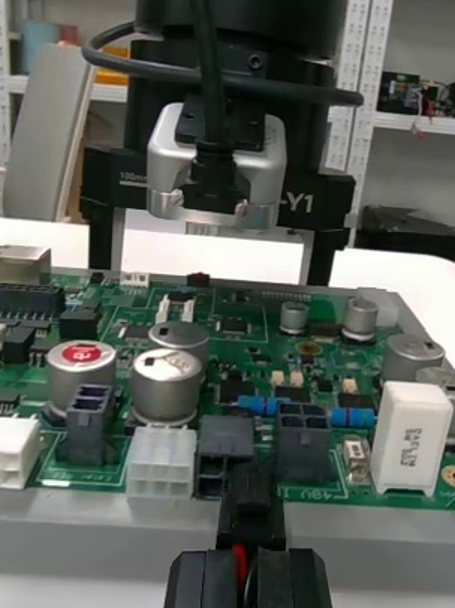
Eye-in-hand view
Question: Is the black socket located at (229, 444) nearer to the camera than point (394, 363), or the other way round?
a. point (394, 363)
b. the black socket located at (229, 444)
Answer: b.

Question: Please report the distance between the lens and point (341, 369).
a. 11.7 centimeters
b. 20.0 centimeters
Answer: b.

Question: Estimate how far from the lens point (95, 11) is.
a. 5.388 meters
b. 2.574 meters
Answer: b.

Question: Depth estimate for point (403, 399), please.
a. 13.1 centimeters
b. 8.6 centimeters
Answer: a.

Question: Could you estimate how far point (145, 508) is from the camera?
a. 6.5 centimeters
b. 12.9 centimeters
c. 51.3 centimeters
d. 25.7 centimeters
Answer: b.

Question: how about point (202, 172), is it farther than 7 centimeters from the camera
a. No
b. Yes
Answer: b.

